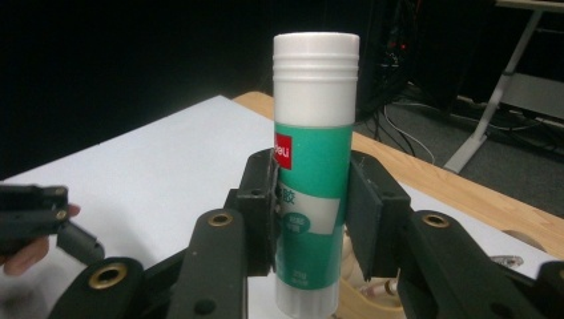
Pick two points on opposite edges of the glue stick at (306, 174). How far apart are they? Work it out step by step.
True span ≈ 2.1 cm
Edge pixels: (280, 173), (346, 176)
Apparent span = √((346 − 280)² + (176 − 173)²) = 66 px
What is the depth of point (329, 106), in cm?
8.1
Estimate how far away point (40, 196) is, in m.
0.214
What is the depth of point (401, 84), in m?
1.926
